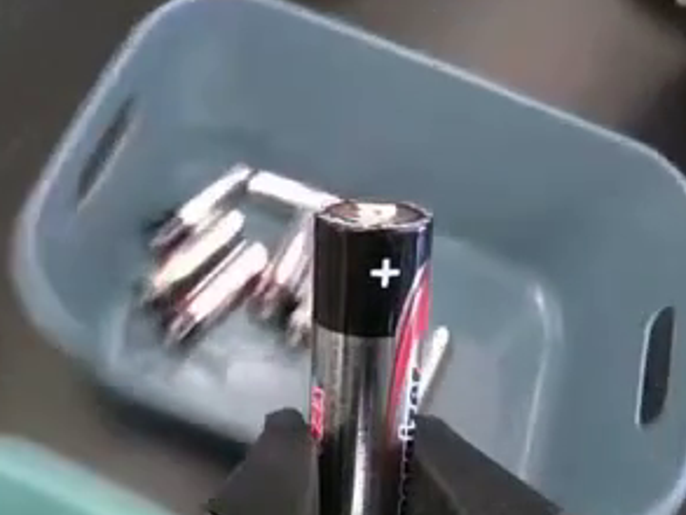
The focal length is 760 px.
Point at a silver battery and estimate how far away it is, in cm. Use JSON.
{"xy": [207, 204], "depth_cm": 30.1}
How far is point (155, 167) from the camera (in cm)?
29.9
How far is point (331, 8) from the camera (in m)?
0.379
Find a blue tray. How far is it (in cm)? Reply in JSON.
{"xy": [244, 83], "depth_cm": 29.7}
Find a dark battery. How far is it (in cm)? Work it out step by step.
Location: (373, 235)
Edges: (312, 389), (419, 392)
Span in the image = √((419 − 312)² + (392 − 389)²) = 107 px
True span ≈ 1.3 cm
Distance from the camera = focal length × true span / span in the image = 760 × 1.3 / 107 = 9.2 cm
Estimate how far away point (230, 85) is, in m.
0.297
